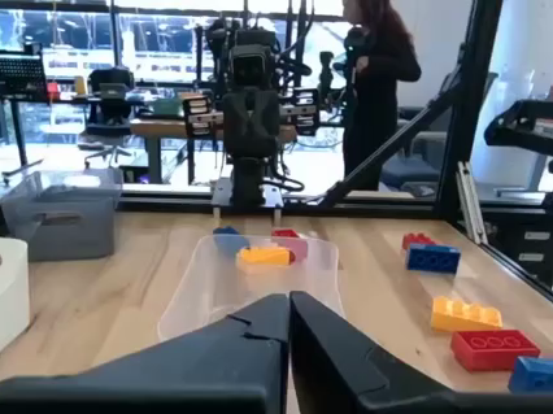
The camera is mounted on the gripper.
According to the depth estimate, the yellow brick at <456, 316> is 43.2 cm from the camera.
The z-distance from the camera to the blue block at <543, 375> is 33.4 cm.
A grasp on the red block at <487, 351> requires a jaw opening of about 3.6 cm.
